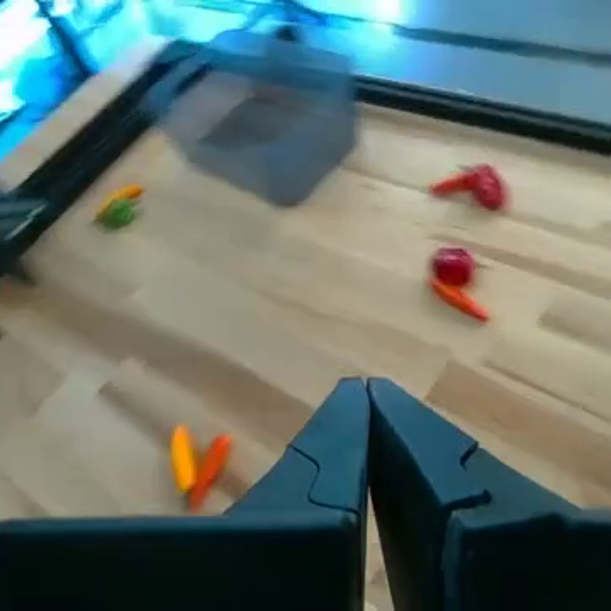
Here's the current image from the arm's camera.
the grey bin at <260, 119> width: 15.7 centimetres
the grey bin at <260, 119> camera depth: 63.1 centimetres
